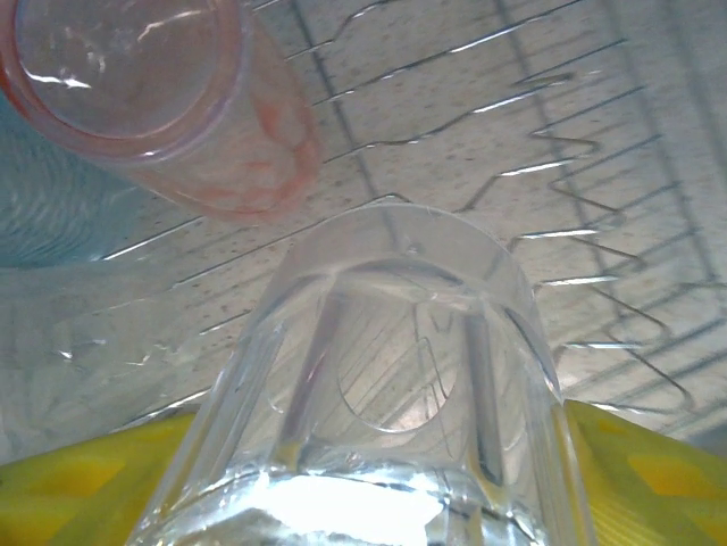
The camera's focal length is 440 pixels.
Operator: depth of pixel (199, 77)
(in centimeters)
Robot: 10.8 centimeters.
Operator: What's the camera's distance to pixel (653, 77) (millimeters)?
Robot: 282 millimeters.
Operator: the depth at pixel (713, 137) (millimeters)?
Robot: 287 millimeters.
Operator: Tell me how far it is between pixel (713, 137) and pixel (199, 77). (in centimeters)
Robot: 32.6 centimeters.
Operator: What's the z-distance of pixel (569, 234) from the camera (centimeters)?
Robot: 28.3 centimeters.
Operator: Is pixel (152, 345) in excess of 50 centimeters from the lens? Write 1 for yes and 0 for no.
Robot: 0
